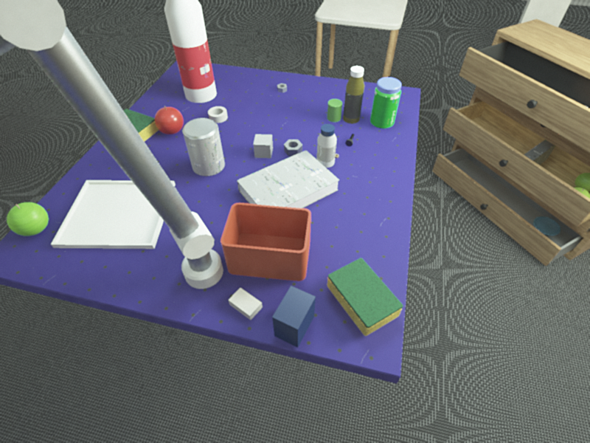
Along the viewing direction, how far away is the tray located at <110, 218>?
0.775 meters
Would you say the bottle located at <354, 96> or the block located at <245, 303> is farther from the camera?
The bottle
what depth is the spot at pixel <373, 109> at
0.957 meters
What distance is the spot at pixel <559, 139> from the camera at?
1.332 meters
